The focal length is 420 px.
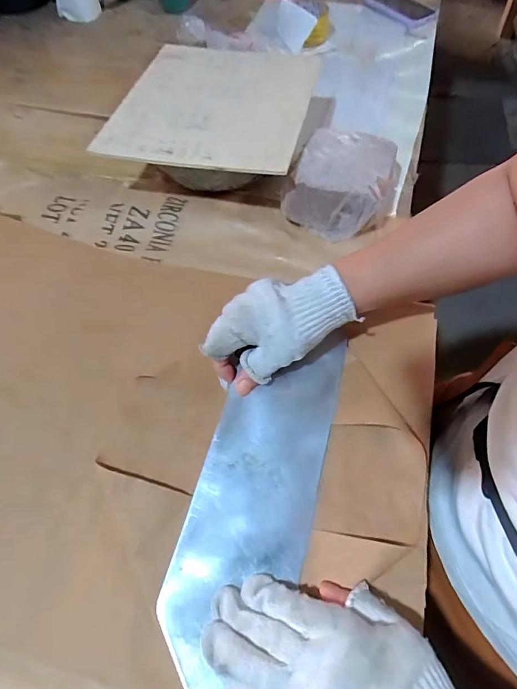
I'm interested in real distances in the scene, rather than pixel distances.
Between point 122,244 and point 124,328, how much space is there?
14.9 centimetres

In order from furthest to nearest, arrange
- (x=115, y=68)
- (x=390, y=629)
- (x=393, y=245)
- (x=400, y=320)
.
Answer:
(x=115, y=68)
(x=400, y=320)
(x=393, y=245)
(x=390, y=629)

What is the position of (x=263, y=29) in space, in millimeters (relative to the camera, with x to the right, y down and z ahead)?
(11, -589, 808)

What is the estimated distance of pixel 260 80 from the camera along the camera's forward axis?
61.7 centimetres

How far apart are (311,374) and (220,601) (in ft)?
0.66

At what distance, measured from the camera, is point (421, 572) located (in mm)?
306

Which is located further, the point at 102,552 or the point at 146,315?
the point at 146,315

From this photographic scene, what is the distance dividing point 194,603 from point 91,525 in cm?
10.2

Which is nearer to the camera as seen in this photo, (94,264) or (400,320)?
(400,320)

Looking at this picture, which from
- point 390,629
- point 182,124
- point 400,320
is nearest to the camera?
point 390,629

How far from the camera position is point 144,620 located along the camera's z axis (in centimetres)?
29.5

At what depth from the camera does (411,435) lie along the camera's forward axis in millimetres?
353

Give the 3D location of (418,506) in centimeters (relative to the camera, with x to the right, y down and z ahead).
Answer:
(13.1, 13.3, 32.8)

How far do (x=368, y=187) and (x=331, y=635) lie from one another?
431 mm

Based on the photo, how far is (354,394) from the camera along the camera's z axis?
1.252 ft

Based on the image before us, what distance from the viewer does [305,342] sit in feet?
1.18

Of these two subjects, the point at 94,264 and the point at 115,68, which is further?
the point at 115,68

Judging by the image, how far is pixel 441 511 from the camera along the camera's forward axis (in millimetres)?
343

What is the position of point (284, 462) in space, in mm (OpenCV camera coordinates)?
(23, 101, 349)

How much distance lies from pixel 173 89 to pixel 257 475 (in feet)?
1.73

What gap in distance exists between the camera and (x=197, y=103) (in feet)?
1.89

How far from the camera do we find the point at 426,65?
729 mm

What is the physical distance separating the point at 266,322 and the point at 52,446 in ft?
0.71
